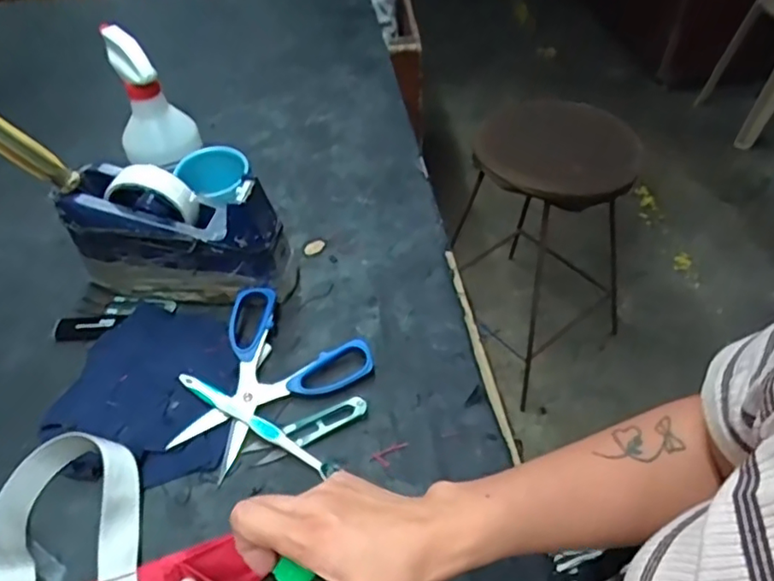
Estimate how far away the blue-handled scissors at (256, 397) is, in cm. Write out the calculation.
Opposite edges: (248, 288), (167, 450)
True size across the line of sight ≈ 15.3 cm
Size in the image = √((248 − 167)² + (450 − 288)²) = 181 px
Focal length ≈ 610 px
Depth = focal length × true size / size in the image = 610 × 15.3 / 181 = 51.6 cm
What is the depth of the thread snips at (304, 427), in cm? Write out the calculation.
Opposite edges: (244, 453), (361, 397)
True size across the line of sight ≈ 10.5 cm
Size in the image = √((361 − 244)² + (453 − 397)²) = 130 px
Depth = focal length × true size / size in the image = 610 × 10.5 / 130 = 49.3 cm
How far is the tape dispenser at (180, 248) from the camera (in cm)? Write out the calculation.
Opposite edges: (59, 218), (289, 242)
True size across the line of sight ≈ 21.9 cm
Size in the image = √((289 − 59)² + (242 − 218)²) = 231 px
Depth = focal length × true size / size in the image = 610 × 21.9 / 231 = 57.8 cm
